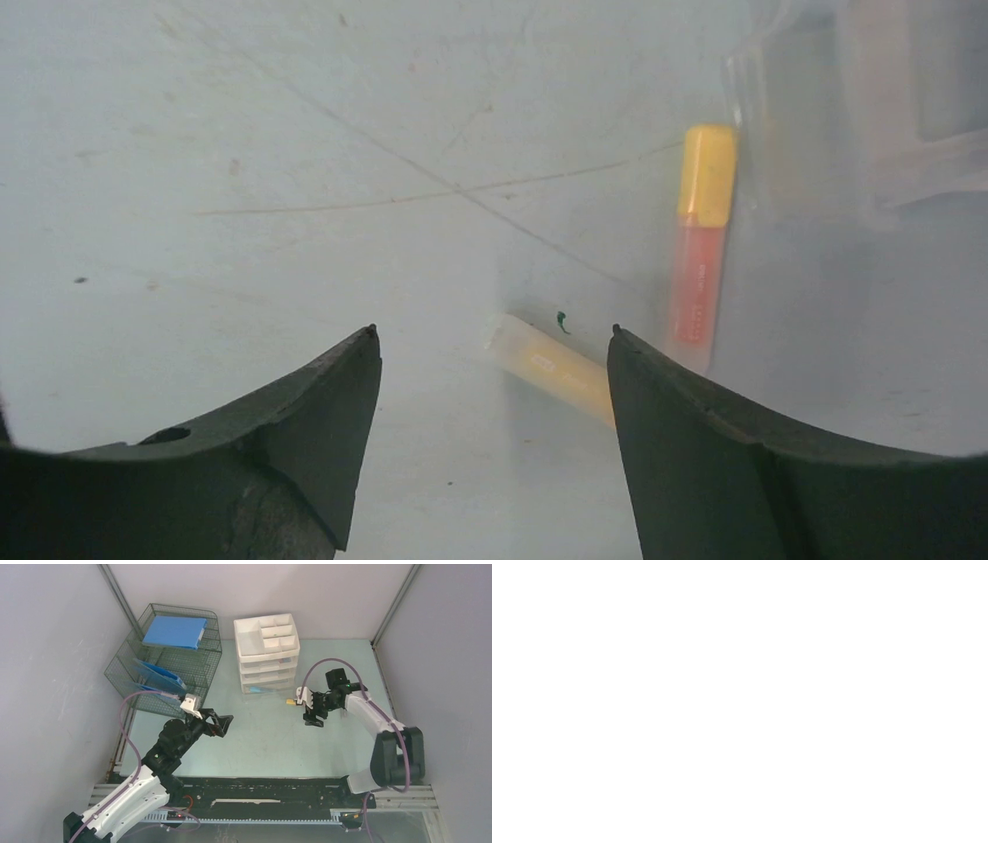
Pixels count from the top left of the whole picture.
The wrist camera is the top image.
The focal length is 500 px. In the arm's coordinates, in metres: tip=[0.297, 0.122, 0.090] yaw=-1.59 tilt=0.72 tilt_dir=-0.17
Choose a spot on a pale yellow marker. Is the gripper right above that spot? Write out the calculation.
Pale yellow marker: at (547, 371)
Going straight down, the gripper lands at: (470, 284)
Gap right in the image ≈ 0.035 m
Gap up in the image ≈ -0.039 m
Image right, in the arm's axes = (cos(yaw), sin(yaw)) = (cos(-1.59), sin(-1.59)) = (-0.019, -1.000)
Image up, in the arm's axes = (-sin(yaw), cos(yaw)) = (1.000, -0.019)
Move = gap right × image right + gap up × image up = 0.035 × (-0.019, -1.000) + (-0.039) × (1.000, -0.019) = (-0.040, -0.034) m
Goal = tip + move = (0.297, 0.122) + (-0.040, -0.034) = (0.257, 0.088) m
Length of the move = √((-0.040)² + (-0.034)²) = 0.052 m
Lined up (within 0.02 m)? 0.052 ≥ 0.02, so no
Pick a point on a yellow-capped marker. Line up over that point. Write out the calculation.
Yellow-capped marker: at (701, 245)
Going straight down, the gripper lands at: (470, 284)
Gap right in the image ≈ 0.105 m
Gap up in the image ≈ 0.018 m
Image right, in the arm's axes = (cos(yaw), sin(yaw)) = (cos(-1.59), sin(-1.59)) = (-0.019, -1.000)
Image up, in the arm's axes = (-sin(yaw), cos(yaw)) = (1.000, -0.019)
Move = gap right × image right + gap up × image up = 0.105 × (-0.019, -1.000) + 0.018 × (1.000, -0.019) = (0.016, -0.105) m
Goal = tip + move = (0.297, 0.122) + (0.016, -0.105) = (0.313, 0.017) m
Length of the move = √(0.016² + (-0.105)²) = 0.106 m
Already lined up (within 0.02 m)? 0.106 ≥ 0.02, so no
